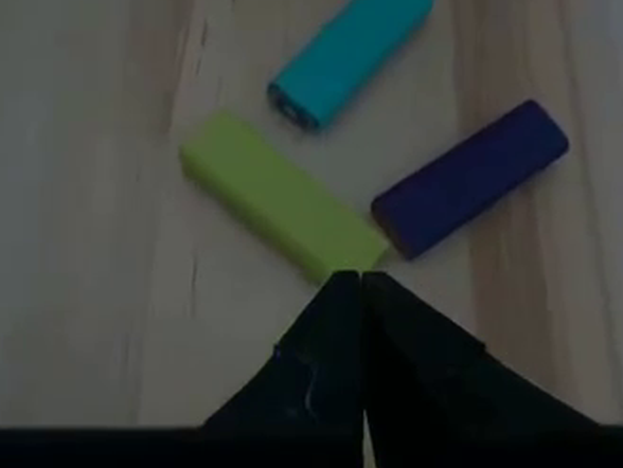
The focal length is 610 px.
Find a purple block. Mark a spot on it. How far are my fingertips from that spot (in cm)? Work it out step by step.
Where the fingertips would meet: pixel (358, 299), depth ≈ 10.9 cm
Purple block: pixel (470, 179), depth ≈ 21.6 cm
Forward = object depth − fingertip depth = 21.6 − 10.9 = 10.7 cm
Right of the fingertips ≈ 5.0 cm
Down from the fingertips ≈ -2.4 cm
Distance = √(forward² + right² + down²) = √(10.7² + 5.0² + (-2.4)²) = 12.1 cm
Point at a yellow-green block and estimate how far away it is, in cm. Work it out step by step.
Pixel: (281, 194)
Edge pixels: (256, 233), (306, 171)
Apparent span = √((306 − 256)² + (233 − 171)²) = 80 px
Physical span ≈ 2.7 cm
Depth = focal length × physical span / apparent span = 610 × 2.7 / 80 = 20.6 cm
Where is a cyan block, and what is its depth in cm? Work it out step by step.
Pixel: (351, 46)
Edge pixels: (324, 23), (377, 72)
Apparent span = √((377 − 324)² + (72 − 23)²) = 72 px
Physical span ≈ 2.7 cm
Depth = focal length × physical span / apparent span = 610 × 2.7 / 72 = 22.9 cm
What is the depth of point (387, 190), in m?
0.215
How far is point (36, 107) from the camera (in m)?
0.222
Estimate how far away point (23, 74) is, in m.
0.226
